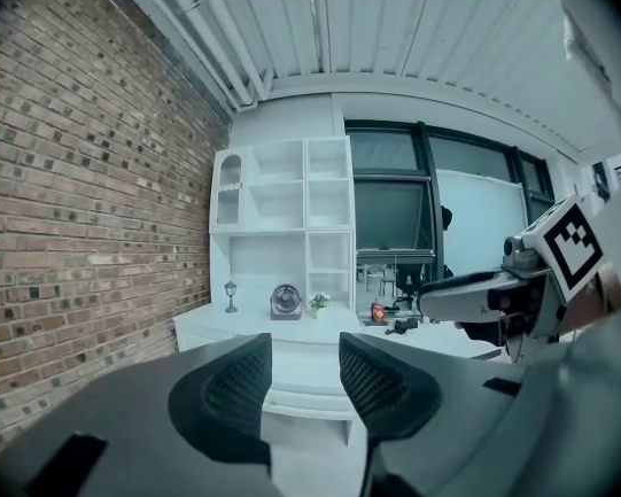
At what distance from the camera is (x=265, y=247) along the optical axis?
54.92 inches

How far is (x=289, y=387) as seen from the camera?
0.459 metres

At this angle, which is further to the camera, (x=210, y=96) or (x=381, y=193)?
(x=381, y=193)

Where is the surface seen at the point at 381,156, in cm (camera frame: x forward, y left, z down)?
(173.4, -79.9, -101.9)

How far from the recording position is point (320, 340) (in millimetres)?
688

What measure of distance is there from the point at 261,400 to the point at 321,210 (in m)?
1.279

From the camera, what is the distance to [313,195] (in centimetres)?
129.6

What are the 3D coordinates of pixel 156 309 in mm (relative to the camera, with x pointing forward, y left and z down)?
(776, 892, 361)

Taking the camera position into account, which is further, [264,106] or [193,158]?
[264,106]

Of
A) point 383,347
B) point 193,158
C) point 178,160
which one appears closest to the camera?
point 383,347

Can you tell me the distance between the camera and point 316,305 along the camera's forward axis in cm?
90.4

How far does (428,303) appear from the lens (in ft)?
0.650

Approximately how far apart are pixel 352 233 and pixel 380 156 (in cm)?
128.0

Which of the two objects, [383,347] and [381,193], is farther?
[381,193]

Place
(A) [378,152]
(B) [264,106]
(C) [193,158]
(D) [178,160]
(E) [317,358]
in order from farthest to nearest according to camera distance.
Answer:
(A) [378,152] → (B) [264,106] → (C) [193,158] → (D) [178,160] → (E) [317,358]

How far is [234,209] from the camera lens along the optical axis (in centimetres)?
116.1

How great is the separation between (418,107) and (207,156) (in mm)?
2159

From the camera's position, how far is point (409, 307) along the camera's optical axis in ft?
5.526

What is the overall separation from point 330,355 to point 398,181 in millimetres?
1700

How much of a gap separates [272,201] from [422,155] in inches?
66.83

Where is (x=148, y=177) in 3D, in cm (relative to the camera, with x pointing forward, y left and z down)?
(71.0, 90.5, -40.1)

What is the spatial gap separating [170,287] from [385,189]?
205.1cm

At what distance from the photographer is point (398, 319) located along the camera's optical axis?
1530 mm
